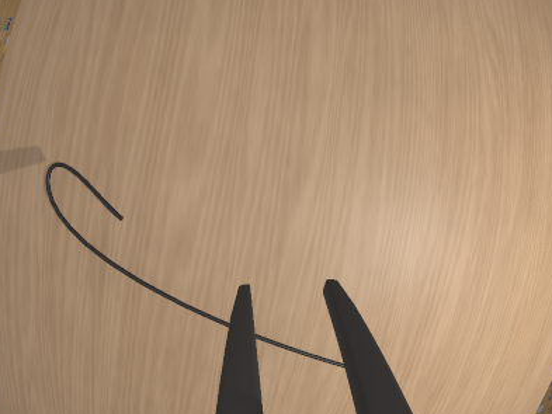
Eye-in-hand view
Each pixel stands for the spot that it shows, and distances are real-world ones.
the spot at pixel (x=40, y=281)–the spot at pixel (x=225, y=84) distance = 26.4 centimeters
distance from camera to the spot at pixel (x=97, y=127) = 26.6 centimeters
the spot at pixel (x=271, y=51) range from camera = 28.6 centimeters
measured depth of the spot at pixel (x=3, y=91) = 24.2 centimeters
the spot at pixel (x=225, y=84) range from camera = 28.2 centimeters
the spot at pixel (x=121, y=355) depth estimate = 28.9 centimeters
